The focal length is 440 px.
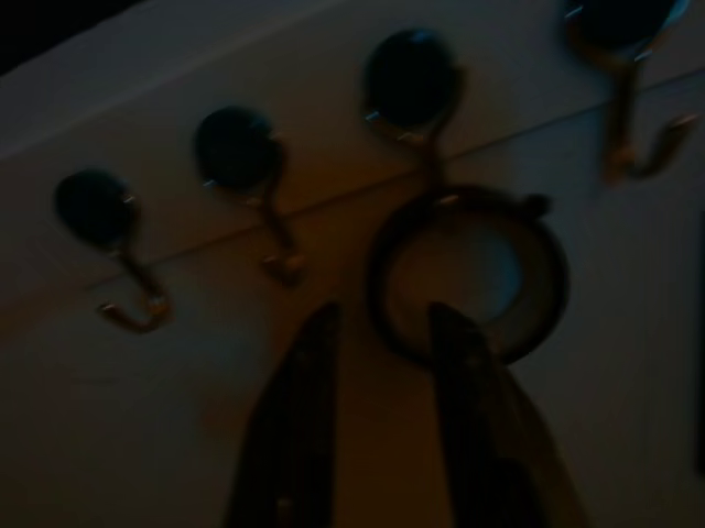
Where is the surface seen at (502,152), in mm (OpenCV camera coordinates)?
(35, -26, 101)

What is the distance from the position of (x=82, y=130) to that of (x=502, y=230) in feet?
0.343

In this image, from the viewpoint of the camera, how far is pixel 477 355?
0.084 m

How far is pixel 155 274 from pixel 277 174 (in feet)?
0.156

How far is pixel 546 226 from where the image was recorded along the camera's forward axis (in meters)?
0.109

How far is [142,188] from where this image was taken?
0.111 meters

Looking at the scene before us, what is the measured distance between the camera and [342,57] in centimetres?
9.3

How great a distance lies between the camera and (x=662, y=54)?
0.087 metres

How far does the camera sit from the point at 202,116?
102 millimetres

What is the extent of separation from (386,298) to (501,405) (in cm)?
4.3

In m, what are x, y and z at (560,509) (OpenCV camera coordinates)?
(0.029, 0.034, 0.061)

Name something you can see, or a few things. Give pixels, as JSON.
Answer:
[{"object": "dark ring", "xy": [468, 276]}]

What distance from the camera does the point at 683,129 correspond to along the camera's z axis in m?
0.093

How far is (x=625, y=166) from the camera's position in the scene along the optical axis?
0.100 meters

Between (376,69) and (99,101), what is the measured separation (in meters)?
0.065
